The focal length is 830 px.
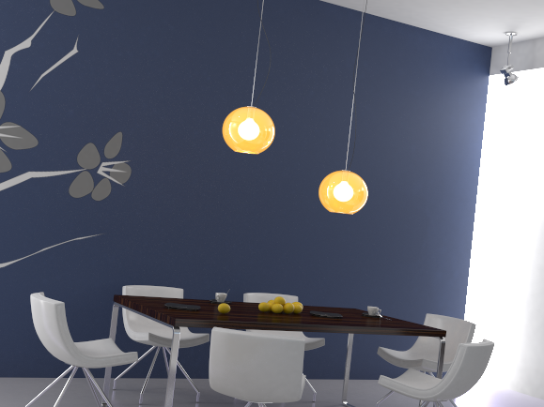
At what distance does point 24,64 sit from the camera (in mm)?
6419

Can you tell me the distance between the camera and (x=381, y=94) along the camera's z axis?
804 cm

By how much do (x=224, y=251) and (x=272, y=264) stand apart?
1.66 ft

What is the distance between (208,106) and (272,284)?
5.57 feet

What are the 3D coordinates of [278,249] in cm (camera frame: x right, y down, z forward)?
(6, 42, 754)

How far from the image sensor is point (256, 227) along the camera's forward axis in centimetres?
742

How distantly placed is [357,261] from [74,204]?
2776mm

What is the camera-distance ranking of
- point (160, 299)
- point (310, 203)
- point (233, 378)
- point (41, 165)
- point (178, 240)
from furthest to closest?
1. point (310, 203)
2. point (178, 240)
3. point (41, 165)
4. point (160, 299)
5. point (233, 378)

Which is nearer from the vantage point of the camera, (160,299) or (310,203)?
(160,299)

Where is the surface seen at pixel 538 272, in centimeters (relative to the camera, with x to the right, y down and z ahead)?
(264, 68, 821)

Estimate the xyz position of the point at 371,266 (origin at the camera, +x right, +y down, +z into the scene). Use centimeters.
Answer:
(96, 61, 804)

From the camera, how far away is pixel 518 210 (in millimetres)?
8537

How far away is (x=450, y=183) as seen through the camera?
27.8ft

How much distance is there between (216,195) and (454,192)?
2.68 meters

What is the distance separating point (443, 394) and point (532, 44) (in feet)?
14.7

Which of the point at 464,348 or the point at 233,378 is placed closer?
the point at 233,378

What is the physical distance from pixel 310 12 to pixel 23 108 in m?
2.76

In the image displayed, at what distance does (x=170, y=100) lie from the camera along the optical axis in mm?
6998

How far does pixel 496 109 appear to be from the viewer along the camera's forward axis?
898 cm

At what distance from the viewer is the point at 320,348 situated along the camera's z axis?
7.79 m

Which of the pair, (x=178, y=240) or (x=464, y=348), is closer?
(x=464, y=348)

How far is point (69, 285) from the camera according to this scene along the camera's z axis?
261 inches

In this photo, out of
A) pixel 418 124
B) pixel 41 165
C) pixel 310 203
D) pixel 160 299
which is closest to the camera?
pixel 160 299
